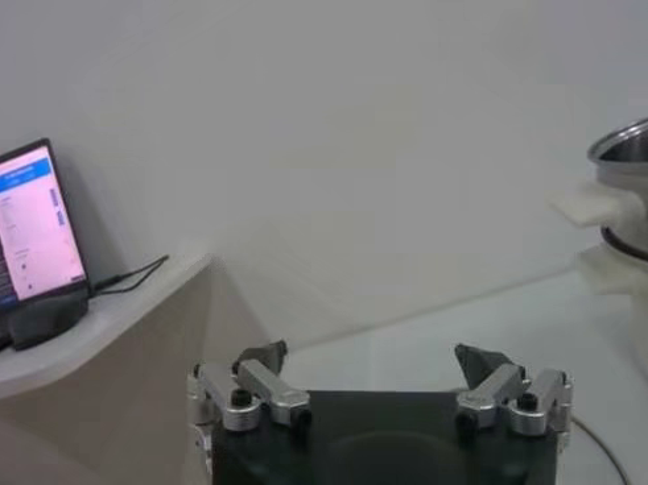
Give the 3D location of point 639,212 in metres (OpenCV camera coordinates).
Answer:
(0.227, -0.021, 0.294)

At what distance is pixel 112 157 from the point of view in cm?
72.4

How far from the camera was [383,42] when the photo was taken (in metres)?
0.60

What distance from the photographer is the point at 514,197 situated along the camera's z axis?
0.62 meters

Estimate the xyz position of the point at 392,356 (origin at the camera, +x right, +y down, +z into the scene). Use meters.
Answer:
(0.097, 0.159, 0.600)

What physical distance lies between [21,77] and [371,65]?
55.2cm

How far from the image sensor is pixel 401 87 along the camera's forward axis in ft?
2.01

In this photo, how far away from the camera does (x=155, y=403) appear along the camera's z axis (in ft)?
2.70

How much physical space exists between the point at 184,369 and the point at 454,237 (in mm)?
531

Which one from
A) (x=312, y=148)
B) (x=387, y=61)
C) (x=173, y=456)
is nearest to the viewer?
(x=387, y=61)

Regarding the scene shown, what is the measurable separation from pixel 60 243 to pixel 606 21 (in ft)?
2.85

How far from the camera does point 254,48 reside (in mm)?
637

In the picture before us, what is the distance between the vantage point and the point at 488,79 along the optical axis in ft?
1.94

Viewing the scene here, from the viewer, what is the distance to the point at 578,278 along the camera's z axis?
1.961 ft

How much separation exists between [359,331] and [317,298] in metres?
0.09

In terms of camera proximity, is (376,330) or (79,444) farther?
(79,444)

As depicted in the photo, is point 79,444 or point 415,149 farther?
point 79,444

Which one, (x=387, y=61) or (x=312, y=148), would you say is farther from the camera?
(x=312, y=148)

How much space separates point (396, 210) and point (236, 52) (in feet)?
1.08

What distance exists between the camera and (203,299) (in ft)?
2.50

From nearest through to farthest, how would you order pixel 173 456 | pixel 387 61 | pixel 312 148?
pixel 387 61 < pixel 312 148 < pixel 173 456

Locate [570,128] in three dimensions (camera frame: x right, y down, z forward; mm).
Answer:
(350, -162, 588)

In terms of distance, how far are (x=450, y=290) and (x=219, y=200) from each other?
395 millimetres
